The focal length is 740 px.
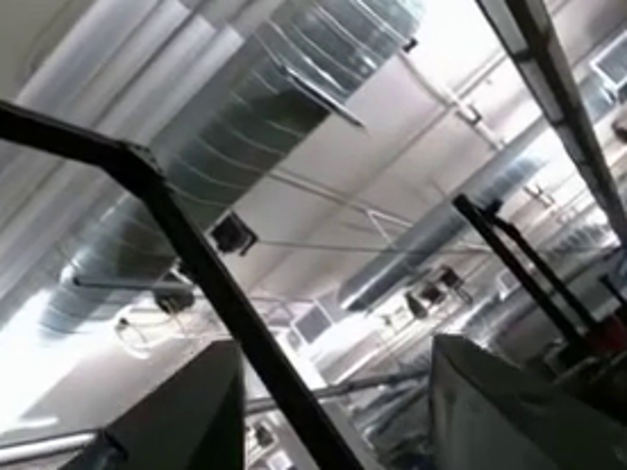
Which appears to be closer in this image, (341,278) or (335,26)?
(335,26)

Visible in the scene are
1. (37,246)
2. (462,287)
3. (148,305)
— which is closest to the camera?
(37,246)

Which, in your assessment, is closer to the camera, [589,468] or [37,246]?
[589,468]

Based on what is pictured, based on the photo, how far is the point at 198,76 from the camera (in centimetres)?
253.5

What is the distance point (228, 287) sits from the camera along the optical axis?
0.934 m

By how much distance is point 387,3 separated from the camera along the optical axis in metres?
2.946

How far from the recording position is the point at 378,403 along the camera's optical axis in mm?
5341

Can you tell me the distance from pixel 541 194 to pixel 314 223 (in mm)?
1808

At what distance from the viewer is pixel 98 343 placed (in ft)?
12.800

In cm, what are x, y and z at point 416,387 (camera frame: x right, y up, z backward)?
(73.6, -109.8, -536.9)

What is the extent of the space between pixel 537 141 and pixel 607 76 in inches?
24.80

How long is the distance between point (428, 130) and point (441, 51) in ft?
2.492

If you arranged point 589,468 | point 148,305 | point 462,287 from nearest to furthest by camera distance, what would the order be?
point 589,468 → point 148,305 → point 462,287

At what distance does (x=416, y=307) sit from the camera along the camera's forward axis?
5565 millimetres

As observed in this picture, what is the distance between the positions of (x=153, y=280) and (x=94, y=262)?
41.9cm

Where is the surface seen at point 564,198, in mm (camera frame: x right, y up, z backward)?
(1829, 265, -5556)

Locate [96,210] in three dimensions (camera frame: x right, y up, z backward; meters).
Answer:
(-0.874, 0.101, -2.921)

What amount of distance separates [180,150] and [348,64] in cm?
78.5

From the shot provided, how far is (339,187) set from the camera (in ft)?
15.723

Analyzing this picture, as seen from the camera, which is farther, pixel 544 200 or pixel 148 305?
pixel 544 200

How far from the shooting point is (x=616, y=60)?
5.261 m

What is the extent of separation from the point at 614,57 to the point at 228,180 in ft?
10.888

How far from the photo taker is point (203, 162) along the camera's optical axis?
3085 millimetres
